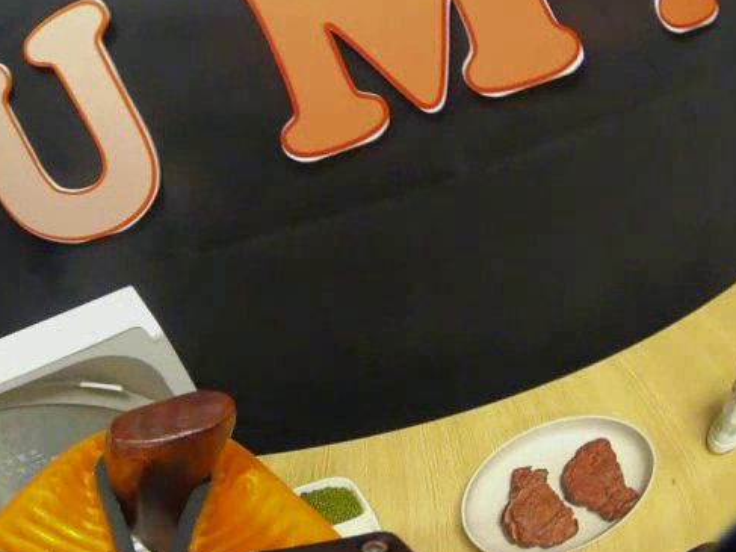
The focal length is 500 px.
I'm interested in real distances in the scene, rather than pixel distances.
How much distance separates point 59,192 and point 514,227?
59.9 centimetres

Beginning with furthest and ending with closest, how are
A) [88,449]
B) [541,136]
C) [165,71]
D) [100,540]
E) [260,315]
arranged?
[260,315] > [541,136] > [165,71] > [88,449] > [100,540]

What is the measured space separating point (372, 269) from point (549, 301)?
0.268m

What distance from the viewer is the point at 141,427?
0.319 ft

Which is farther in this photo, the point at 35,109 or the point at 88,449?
the point at 35,109

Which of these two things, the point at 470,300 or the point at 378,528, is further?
the point at 470,300

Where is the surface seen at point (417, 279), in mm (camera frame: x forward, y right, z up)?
(613, 64, -5)

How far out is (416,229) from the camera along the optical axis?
1.909 ft

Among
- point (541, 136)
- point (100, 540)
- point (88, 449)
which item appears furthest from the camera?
point (541, 136)

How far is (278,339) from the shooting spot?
647 mm

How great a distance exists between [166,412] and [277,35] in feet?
1.589

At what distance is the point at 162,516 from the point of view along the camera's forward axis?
0.099 m

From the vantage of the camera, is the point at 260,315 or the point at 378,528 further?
the point at 260,315

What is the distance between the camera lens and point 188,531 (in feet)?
0.279

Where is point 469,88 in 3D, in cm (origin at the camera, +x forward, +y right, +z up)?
(51.5, 13.3, 22.5)

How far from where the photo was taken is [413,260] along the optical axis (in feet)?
1.972

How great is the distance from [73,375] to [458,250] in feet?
1.581

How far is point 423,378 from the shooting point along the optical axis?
68.7 centimetres

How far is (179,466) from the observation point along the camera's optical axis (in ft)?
0.320

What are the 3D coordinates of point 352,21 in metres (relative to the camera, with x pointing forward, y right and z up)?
(0.463, 0.008, 0.300)

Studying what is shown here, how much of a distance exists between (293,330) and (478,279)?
253 millimetres

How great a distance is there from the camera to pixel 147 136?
503 millimetres

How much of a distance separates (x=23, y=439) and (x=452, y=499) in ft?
1.485
